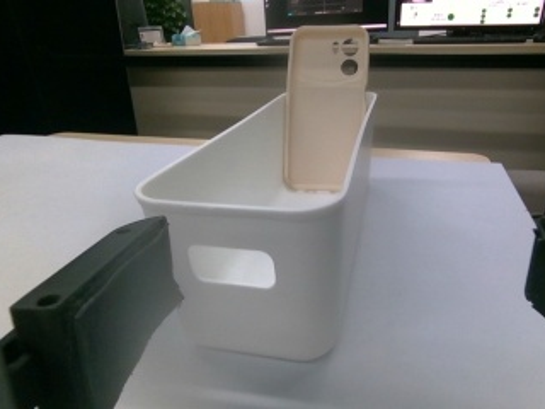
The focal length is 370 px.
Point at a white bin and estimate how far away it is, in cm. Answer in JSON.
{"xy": [263, 236], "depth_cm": 15.4}
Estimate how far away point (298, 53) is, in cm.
38.8
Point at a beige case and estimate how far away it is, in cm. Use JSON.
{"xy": [329, 48], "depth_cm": 38.5}
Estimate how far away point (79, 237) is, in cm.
32.2
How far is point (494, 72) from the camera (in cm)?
139.5
